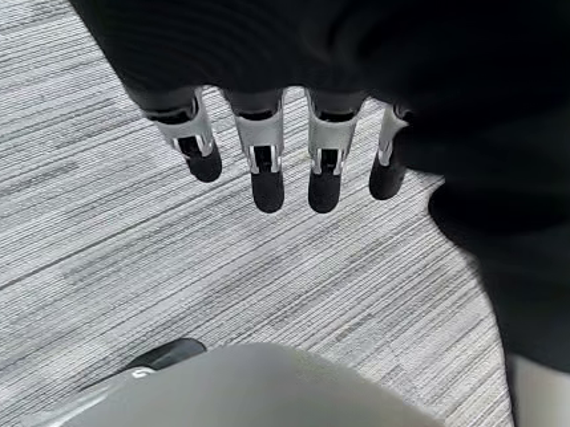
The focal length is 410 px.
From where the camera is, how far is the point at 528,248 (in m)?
0.065

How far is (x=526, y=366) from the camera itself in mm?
81

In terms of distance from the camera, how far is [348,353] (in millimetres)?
589

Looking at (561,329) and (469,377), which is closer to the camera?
(561,329)

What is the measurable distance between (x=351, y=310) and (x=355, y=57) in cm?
57.7

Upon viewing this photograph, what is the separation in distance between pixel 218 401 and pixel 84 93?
53.1cm

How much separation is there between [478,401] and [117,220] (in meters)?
0.631

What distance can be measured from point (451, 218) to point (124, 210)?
0.535m

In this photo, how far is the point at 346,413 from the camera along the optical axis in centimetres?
12.0

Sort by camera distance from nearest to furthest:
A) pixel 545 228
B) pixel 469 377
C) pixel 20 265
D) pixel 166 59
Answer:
pixel 545 228
pixel 166 59
pixel 20 265
pixel 469 377

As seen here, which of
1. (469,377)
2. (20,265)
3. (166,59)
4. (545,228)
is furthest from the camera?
(469,377)

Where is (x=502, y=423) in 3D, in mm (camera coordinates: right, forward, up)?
(374, 660, -362)

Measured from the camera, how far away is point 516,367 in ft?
0.273

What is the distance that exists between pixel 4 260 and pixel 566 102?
0.588m

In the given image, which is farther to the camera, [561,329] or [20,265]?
[20,265]

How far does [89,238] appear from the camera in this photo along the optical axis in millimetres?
534

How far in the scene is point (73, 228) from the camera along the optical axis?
53.2 cm

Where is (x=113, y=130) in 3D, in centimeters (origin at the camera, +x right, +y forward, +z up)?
(-22.5, 57.2, 10.7)

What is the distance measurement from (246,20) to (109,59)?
0.036m

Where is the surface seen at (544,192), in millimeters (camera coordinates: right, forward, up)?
(38, 60, 3)

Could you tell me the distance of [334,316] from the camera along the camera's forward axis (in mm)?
596

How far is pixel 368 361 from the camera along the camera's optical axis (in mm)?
596

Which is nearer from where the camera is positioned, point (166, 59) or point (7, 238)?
point (166, 59)
